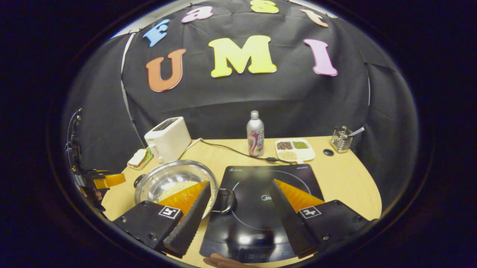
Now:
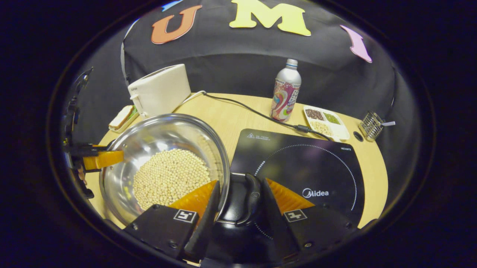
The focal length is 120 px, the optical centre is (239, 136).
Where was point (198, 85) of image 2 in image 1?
[196, 132]
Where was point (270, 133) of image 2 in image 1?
[246, 167]
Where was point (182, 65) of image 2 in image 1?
[182, 118]
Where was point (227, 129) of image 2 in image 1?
[219, 167]
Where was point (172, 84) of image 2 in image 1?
[177, 135]
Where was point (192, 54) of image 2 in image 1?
[187, 105]
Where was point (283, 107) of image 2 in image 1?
[255, 147]
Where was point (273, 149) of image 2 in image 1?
[244, 176]
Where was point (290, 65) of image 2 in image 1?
[253, 117]
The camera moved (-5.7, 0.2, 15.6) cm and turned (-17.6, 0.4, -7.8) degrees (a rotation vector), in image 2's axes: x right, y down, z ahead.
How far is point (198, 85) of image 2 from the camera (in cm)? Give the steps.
Same point in image 1: (196, 132)
Lens distortion: too large to triangulate
Depth by eye ≈ 53.4 cm
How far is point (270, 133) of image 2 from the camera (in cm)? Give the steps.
Same point in image 1: (246, 167)
Lens distortion: too large to triangulate
Depth by eye ≈ 22.7 cm
